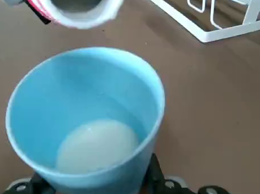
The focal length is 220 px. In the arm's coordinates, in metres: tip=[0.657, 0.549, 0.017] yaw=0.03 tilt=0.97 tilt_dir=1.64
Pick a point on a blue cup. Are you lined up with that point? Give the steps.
Blue cup: pixel (87, 129)
Where the gripper would land if lowered vertically: (103, 160)
Error right in the image: about -0.010 m
Error up in the image: about 0.017 m
Image right, in the arm's axes = (cos(yaw), sin(yaw)) = (cos(0.03), sin(0.03)) = (1.000, 0.030)
Image up, in the arm's axes = (-sin(yaw), cos(yaw)) = (-0.030, 1.000)
Move = error right * image right + error up * image up = -0.010 * (1.000, 0.030) + 0.017 * (-0.030, 1.000) = (-0.011, 0.017) m
Target = tip + move = (0.657, 0.549) + (-0.011, 0.017) = (0.646, 0.566) m
Distance to move = sqrt((-0.011)^2 + 0.017^2) = 0.02025 m
Lined up (within 0.02 m)? 0.02025 >= 0.02, so no
